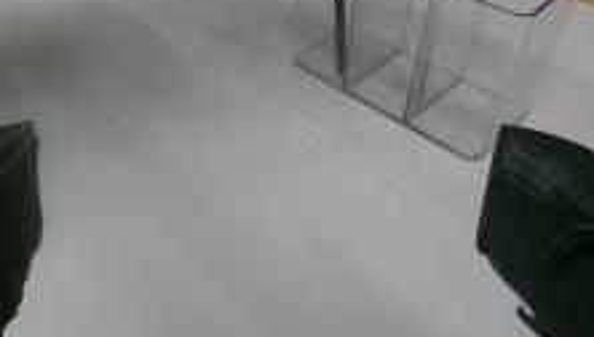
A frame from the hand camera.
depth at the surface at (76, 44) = 14.7 inches
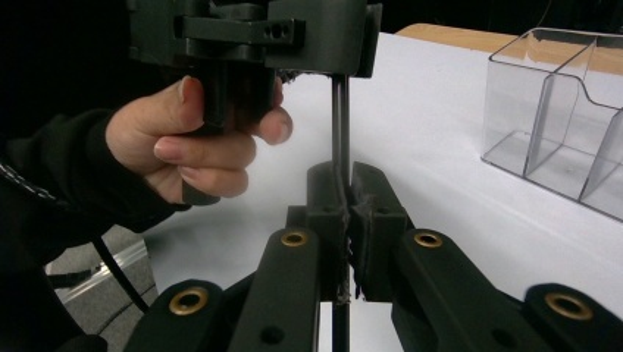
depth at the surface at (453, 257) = 2.6 inches
